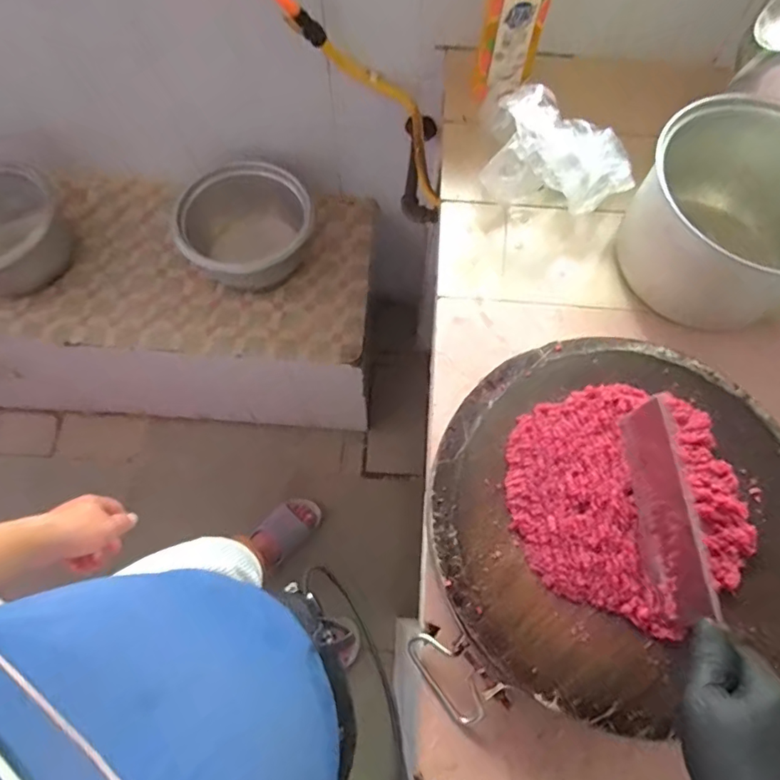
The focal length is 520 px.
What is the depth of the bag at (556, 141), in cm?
64.7
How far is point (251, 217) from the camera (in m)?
0.984
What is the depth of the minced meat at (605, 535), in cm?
49.4
